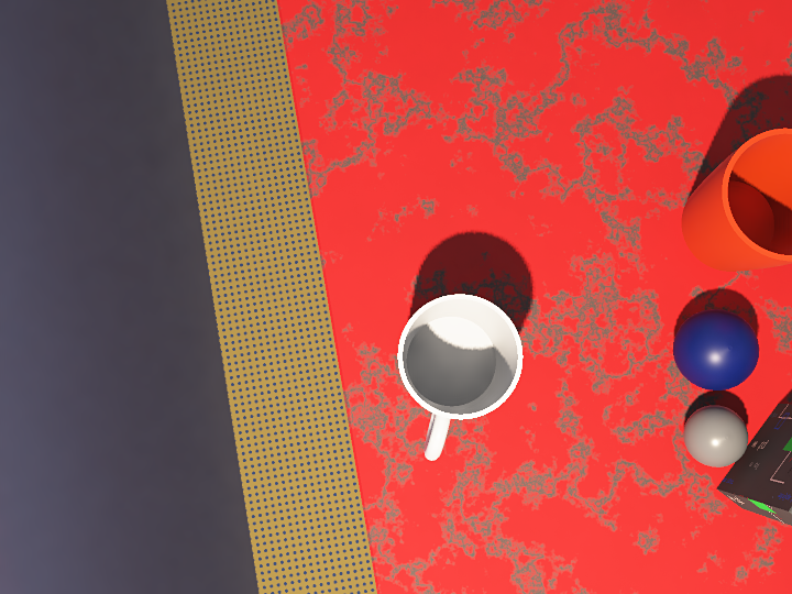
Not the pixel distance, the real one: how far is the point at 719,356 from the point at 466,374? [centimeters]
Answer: 17.2
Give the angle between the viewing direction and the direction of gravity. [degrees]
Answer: 6
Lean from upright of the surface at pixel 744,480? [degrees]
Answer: 0
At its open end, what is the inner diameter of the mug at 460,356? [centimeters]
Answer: 7.1
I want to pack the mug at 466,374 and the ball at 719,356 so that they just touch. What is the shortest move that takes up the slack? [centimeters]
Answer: 11.8
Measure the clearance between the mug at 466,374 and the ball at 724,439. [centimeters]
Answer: 13.3
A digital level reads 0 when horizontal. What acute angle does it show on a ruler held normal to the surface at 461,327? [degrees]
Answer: 90
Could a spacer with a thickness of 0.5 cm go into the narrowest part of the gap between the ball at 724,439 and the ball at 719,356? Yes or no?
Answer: Yes.
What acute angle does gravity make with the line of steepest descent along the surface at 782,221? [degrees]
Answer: 6
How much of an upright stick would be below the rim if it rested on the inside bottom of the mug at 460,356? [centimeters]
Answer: 9.6
